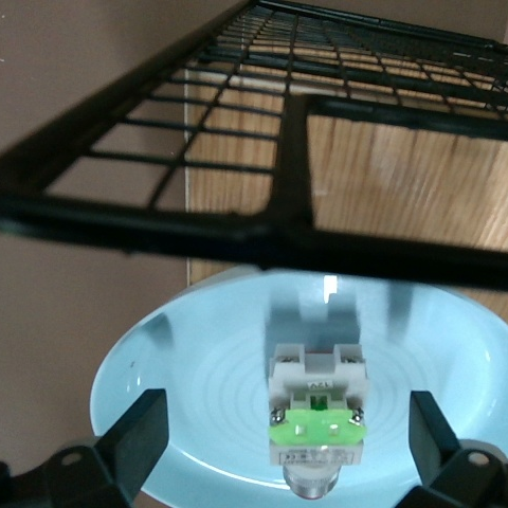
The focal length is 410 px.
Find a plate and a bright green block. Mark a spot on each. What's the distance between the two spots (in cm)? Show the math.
Plate: pixel (428, 338), depth ≈ 16.4 cm
Bright green block: pixel (312, 428), depth ≈ 15.2 cm
Gap in the image plane ≈ 5.6 cm
Depth gap = 16.4 − 15.2 = 1.2 cm
Distance = √(gap in the image plane² + depth gap²) = √(5.6² + 1.2²) = 5.7 cm
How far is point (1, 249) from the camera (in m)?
0.327
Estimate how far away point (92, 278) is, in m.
0.346
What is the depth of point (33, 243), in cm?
32.5
